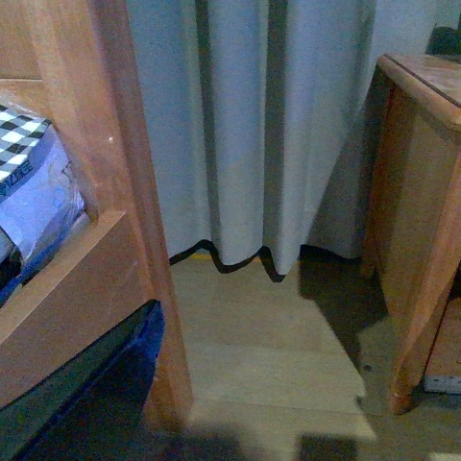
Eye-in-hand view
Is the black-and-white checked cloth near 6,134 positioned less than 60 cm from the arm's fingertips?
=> Yes
